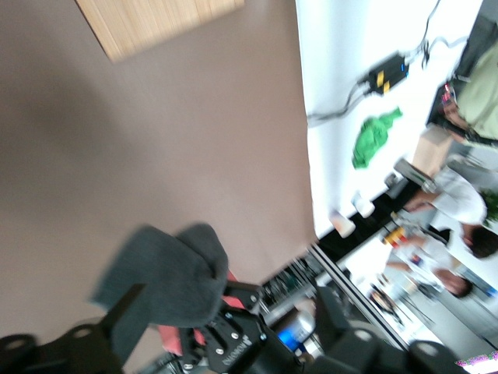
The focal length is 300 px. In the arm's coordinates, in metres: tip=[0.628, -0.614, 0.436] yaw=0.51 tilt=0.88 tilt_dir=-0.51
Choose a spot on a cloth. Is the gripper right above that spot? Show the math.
Cloth: pixel (167, 284)
Where the gripper would land: (76, 47)
Error right in the image ≈ -0.024 m (as if seen from straight overhead; perspective puts the point's pixel right of the landing spot)
Error up in the image ≈ -0.083 m
Image right, in the arm's axes = (cos(yaw), sin(yaw)) = (cos(0.51), sin(0.51)) = (0.873, 0.488)
Image up, in the arm's axes = (-sin(yaw), cos(yaw)) = (-0.488, 0.873)
Move = error right × image right + error up × image up = -0.024 × (0.873, 0.488) + (-0.083) × (-0.488, 0.873) = (0.020, -0.084) m
Target = tip + move = (0.628, -0.614) + (0.020, -0.084) = (0.648, -0.698) m
Distance to move = √(0.020² + (-0.084)²) = 0.086 m
Lined up (within 0.02 m)? 0.086 ≥ 0.02, so no
